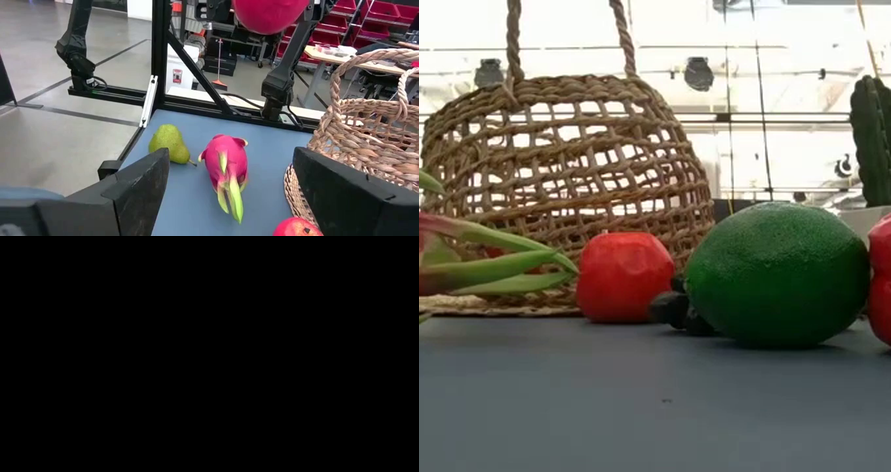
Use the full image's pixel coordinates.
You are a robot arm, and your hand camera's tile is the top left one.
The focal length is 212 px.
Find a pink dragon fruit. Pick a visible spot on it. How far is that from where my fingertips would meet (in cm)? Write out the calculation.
Where the fingertips would meet: pixel (231, 155), depth ≈ 10.9 cm
Pink dragon fruit: pixel (223, 167), depth ≈ 36.4 cm
Ahead = object depth - fingertip depth = 36.4 - 10.9 = 25.5 cm
Right of the fingertips ≈ 1.3 cm
Down from the fingertips ≈ 6.3 cm
Total distance = √(ahead² + right² + down²) = √(25.5² + 1.3² + 6.3²) = 26.3 cm
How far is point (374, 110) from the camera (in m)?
0.427
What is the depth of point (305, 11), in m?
0.283
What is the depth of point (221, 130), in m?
0.599
